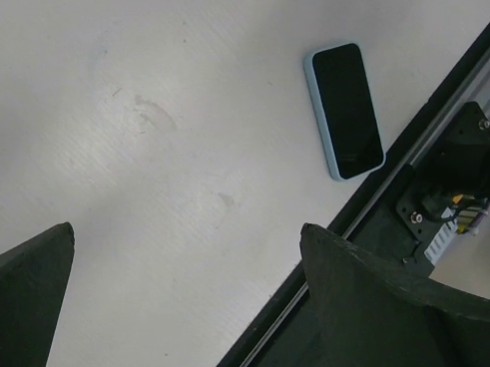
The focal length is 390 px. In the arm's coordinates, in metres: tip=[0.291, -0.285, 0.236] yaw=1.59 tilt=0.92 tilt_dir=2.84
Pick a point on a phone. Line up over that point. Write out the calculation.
Phone: at (335, 71)
Going straight down, the gripper lands at: (98, 201)
Gap right in the picture ≈ 0.258 m
Gap up in the picture ≈ 0.138 m
Picture right, in the arm's axes = (cos(yaw), sin(yaw)) = (cos(1.59), sin(1.59)) = (-0.019, 1.000)
Picture up, in the arm's axes = (-sin(yaw), cos(yaw)) = (-1.000, -0.019)
Move = gap right × picture right + gap up × picture up = 0.258 × (-0.019, 1.000) + 0.138 × (-1.000, -0.019) = (-0.143, 0.255) m
New position = tip + move = (0.291, -0.285) + (-0.143, 0.255) = (0.148, -0.030) m
Distance to move = √((-0.143)² + 0.255²) = 0.292 m
Lined up before the move (within 0.02 m)? 0.292 ≥ 0.02, so no
